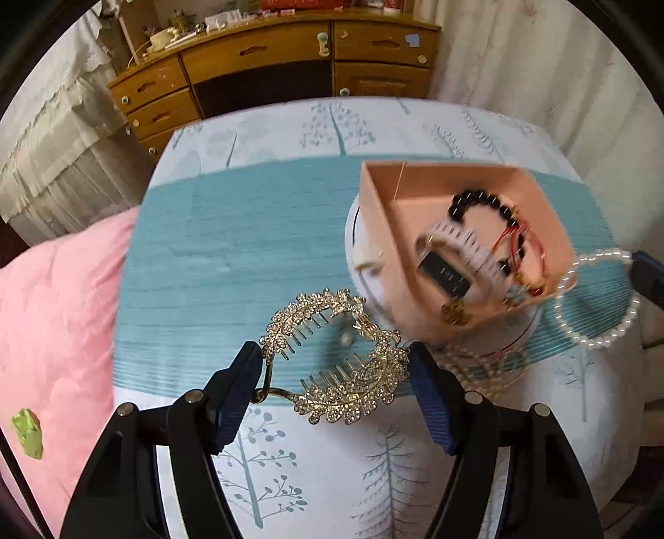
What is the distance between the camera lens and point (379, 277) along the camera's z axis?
0.192 meters

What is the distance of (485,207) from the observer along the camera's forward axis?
21.4cm

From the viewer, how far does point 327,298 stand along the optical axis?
13.5 cm

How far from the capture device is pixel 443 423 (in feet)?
0.217

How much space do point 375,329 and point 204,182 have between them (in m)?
0.236

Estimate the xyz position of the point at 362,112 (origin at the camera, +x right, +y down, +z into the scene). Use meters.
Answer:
(0.041, -0.219, 0.278)

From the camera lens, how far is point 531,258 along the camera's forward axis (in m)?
0.191

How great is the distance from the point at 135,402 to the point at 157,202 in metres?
0.214

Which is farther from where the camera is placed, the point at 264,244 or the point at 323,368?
the point at 264,244

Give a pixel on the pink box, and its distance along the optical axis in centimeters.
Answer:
(390, 249), 14.9 centimeters

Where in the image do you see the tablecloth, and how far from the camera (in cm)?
(232, 256), 20.3 cm

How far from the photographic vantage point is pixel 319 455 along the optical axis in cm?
14.5

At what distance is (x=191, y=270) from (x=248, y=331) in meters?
0.079

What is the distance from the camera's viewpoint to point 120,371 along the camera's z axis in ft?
0.542

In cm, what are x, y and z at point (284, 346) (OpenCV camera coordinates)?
(-2.3, 3.3, 12.4)

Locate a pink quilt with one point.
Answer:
[54,314]

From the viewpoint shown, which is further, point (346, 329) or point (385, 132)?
point (385, 132)

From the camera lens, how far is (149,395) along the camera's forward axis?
159mm

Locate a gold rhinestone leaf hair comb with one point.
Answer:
(336,364)

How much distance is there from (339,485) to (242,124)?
39.7 cm

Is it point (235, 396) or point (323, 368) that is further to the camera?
point (323, 368)
